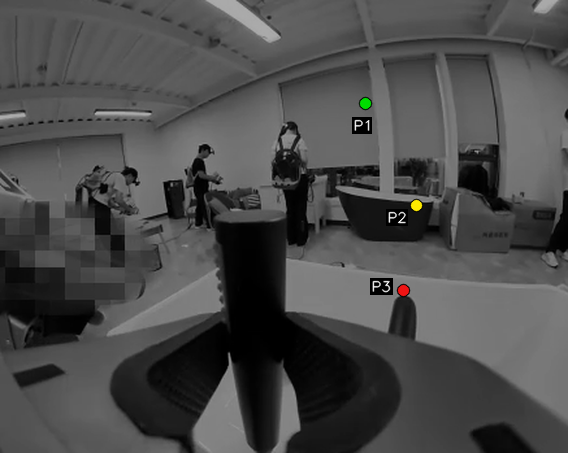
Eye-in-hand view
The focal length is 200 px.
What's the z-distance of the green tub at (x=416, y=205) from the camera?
approximately 7 ft
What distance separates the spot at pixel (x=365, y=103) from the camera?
approximately 8 ft
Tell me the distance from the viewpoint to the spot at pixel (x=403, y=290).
approximately 2 ft
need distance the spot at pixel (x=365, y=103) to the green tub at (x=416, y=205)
approximately 6 ft
